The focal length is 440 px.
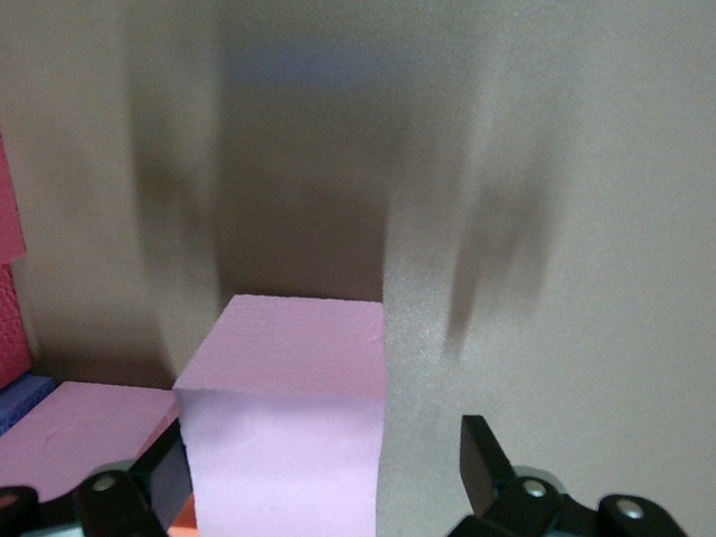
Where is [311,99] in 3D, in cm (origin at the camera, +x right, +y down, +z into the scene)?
(-1.7, -6.0, 14.8)

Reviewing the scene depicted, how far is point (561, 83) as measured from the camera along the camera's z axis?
0.14 m

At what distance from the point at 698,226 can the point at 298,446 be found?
0.501ft

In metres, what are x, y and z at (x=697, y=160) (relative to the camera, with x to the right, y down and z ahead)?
(0.111, -0.037, 0.142)

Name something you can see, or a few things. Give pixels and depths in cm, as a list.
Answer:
- pink block (286, 425): 12.3 cm

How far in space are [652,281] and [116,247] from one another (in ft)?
0.69

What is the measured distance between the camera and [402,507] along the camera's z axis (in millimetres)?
213

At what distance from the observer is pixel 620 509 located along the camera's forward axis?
96 mm

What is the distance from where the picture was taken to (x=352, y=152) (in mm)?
153

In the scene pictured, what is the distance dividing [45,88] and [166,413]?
0.445 feet

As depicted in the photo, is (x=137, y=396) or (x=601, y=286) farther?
(x=137, y=396)

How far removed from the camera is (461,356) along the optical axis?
0.18 m

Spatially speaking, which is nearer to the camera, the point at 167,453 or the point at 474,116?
the point at 167,453

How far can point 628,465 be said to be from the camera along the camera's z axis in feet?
0.62

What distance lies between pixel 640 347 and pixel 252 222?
159mm

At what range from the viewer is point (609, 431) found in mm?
184

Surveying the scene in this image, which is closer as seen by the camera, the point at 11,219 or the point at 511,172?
the point at 511,172

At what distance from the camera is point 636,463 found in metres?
0.19
